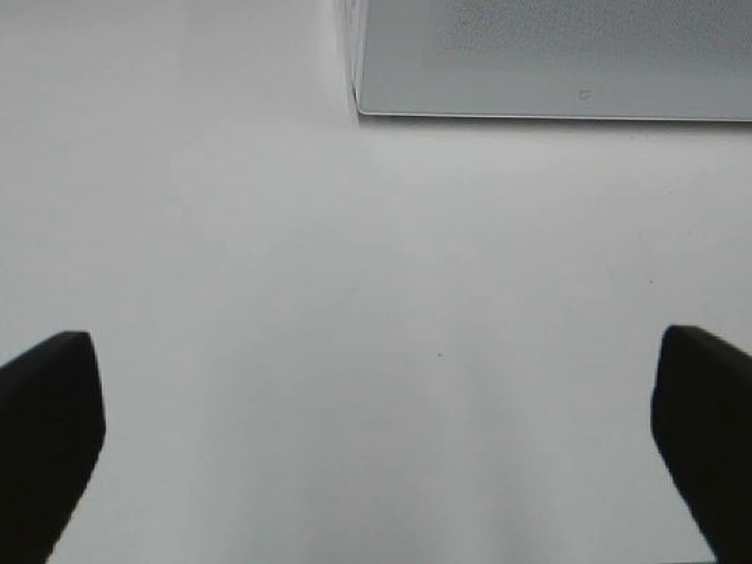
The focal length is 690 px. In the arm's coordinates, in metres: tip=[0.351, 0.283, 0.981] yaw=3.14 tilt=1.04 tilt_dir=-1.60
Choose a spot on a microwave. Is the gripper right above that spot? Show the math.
Microwave: pixel (593, 6)
Spot straight below the gripper: below the image
Offset right in the image ≈ 0.158 m
Offset up in the image ≈ 0.346 m
Image right, in the arm's axes = (cos(yaw), sin(yaw)) = (cos(3.14), sin(3.14)) = (-1.000, 0.002)
Image up, in the arm's axes = (-sin(yaw), cos(yaw)) = (-0.002, -1.000)
Move = offset right × image right + offset up × image up = 0.158 × (-1.000, 0.002) + 0.346 × (-0.002, -1.000) = (-0.159, -0.346) m
New position = tip + move = (0.351, 0.283) + (-0.159, -0.346) = (0.192, -0.063) m
Distance to move = √((-0.159)² + (-0.346)²) = 0.381 m
Lined up (within 0.02 m)? 0.381 ≥ 0.02, so no
